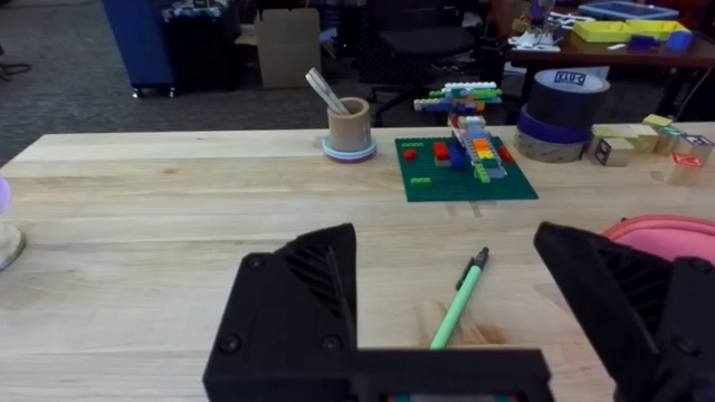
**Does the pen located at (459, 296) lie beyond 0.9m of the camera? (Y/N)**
N

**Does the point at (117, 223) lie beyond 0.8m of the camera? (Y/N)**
N

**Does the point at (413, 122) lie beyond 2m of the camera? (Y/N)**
Y

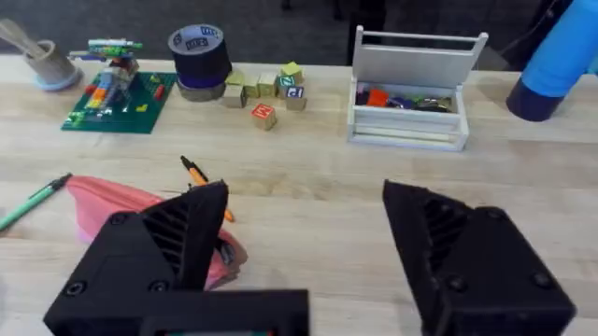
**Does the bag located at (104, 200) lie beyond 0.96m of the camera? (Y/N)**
N

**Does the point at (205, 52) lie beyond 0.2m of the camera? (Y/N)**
Y

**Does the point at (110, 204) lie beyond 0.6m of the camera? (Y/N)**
N

